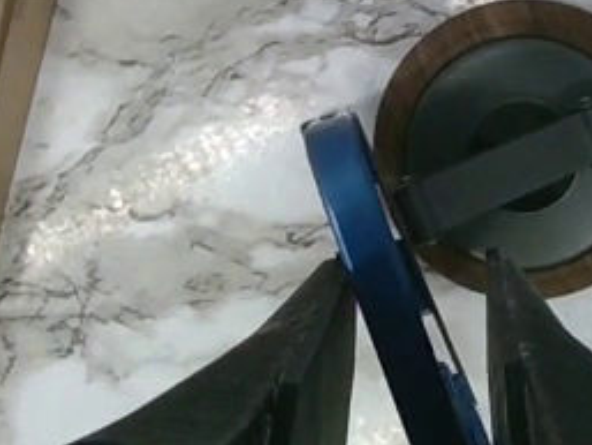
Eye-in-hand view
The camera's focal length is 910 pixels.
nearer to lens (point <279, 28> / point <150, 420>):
point <150, 420>
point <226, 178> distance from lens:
30.5 cm
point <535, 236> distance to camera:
27.2 cm
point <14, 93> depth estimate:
30.6 cm
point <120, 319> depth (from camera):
32.6 cm
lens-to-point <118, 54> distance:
30.5 cm
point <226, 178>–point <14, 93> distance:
7.2 cm
